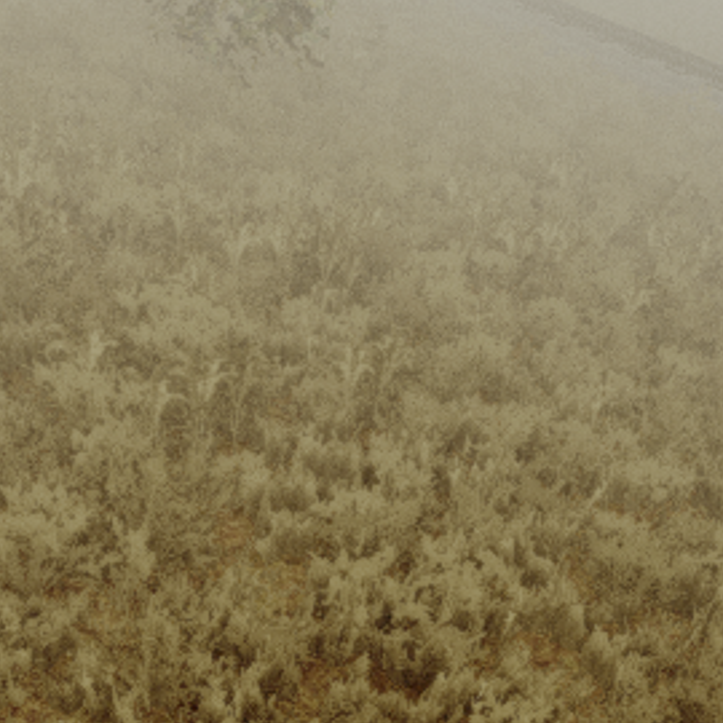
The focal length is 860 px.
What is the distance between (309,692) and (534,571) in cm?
182

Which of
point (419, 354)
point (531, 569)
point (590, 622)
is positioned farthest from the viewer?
point (419, 354)

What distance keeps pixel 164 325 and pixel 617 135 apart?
11.0 meters

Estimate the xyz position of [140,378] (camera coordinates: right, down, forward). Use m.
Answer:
(-1.39, 0.16, 5.74)

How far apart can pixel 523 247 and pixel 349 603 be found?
5.79m

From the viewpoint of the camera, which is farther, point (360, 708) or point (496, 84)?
point (496, 84)

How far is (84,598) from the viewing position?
4.67m

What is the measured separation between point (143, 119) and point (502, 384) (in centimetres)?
582

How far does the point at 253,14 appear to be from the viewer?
10665 millimetres

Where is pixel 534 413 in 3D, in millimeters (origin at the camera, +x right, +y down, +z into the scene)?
(1318, 420, 6445)

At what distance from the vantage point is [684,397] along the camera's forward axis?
24.1ft

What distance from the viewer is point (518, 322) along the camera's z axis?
8.78 m

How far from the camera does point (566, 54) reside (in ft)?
68.7

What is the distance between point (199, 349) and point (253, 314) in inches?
20.2

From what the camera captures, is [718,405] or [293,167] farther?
[293,167]

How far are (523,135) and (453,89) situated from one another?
2557mm

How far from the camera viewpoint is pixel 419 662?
15.1 ft

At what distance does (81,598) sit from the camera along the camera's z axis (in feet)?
15.3

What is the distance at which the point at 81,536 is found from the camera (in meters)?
5.13

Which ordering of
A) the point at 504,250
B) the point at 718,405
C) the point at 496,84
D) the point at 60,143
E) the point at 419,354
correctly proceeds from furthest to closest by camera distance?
the point at 496,84 → the point at 504,250 → the point at 60,143 → the point at 718,405 → the point at 419,354

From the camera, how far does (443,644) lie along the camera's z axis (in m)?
4.53

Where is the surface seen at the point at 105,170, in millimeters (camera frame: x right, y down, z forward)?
(-2369, -1693, 8919)

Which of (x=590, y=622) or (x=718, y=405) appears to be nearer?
(x=590, y=622)
